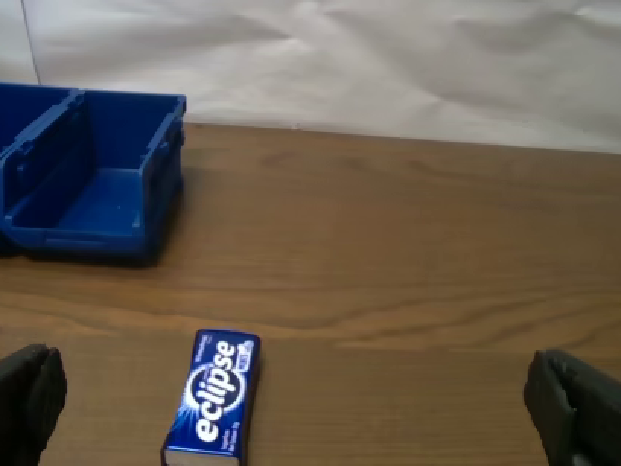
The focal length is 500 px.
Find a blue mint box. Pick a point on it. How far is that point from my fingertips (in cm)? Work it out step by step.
Where the fingertips would meet: pixel (301, 350), depth ≈ 9.9 cm
Blue mint box: pixel (206, 442), depth ≈ 23.1 cm
Ahead = object depth − fingertip depth = 23.1 − 9.9 = 13.2 cm
Right of the fingertips ≈ -4.4 cm
Down from the fingertips ≈ 8.4 cm
Distance = √(ahead² + right² + down²) = √(13.2² + (-4.4)² + 8.4²) = 16.3 cm
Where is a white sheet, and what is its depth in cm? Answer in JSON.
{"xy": [507, 31], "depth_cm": 55.5}
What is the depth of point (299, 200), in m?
0.471
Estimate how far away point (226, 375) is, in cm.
26.6
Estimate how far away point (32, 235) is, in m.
0.347
